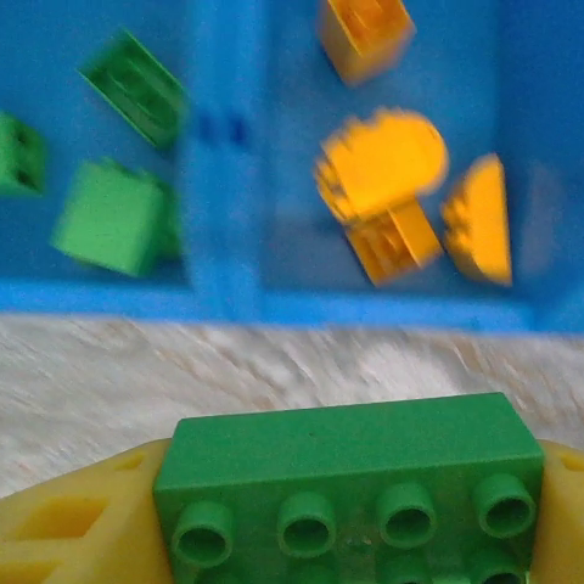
### Say which is more distant from the camera: the yellow-orange lego at pixel (x=476, y=207) or the green brick at pixel (x=403, y=492).
A) the yellow-orange lego
B) the green brick
A)

### How much does the yellow-orange lego at pixel (x=476, y=207) measure along its longest side?
A) 116 mm
B) 81 mm
C) 164 mm
D) 57 mm
D)

### Please work out how wide the yellow-orange lego at pixel (x=476, y=207) is.
A) 32 mm
B) 10 mm
C) 6 mm
D) 18 mm
A)

